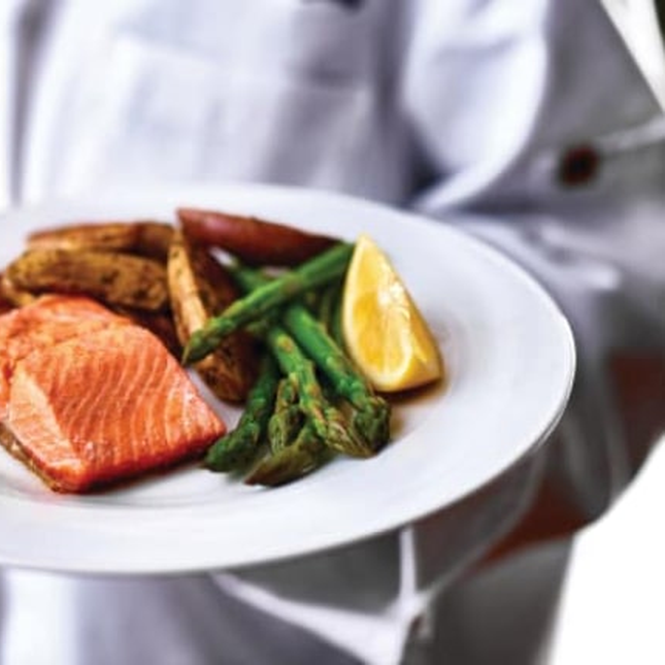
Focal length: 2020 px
How far into the scene is the lemon wedge at pixel (385,323), counting from the camera?
=> 692 mm
Can you tell how far the potato wedge at pixel (200,306) is from the camera?
=> 704 mm
What depth would a depth sensor at the camera report for the asparagus spear at pixel (333,368)?
=> 687 mm
Along the viewing direction, how far away is the salmon fillet at pixel (78,393)?
=> 675 mm
